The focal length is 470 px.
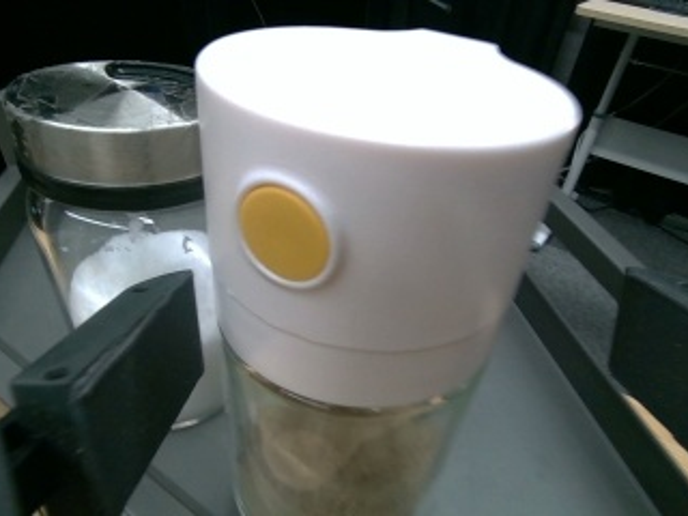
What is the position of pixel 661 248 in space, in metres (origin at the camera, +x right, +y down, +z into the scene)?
(1.325, -0.040, 1.888)

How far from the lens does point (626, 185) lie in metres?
2.179

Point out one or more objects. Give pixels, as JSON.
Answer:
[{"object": "yellow button", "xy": [284, 233]}, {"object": "metal lid", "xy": [110, 181]}]

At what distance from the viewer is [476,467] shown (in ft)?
0.587

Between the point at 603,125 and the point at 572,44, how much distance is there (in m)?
0.430

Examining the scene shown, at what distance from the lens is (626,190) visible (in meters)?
2.182

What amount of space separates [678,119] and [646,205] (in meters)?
0.408

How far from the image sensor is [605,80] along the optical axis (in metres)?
2.022

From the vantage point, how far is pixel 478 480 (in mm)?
175

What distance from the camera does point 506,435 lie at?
190 millimetres

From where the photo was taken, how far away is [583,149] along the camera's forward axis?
2.103m

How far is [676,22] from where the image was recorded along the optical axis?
122.4 centimetres

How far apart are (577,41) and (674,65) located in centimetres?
44.2

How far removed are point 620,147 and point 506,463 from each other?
2197 millimetres

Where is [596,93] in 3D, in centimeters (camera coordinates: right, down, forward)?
(115.1, -74.9, 207.2)
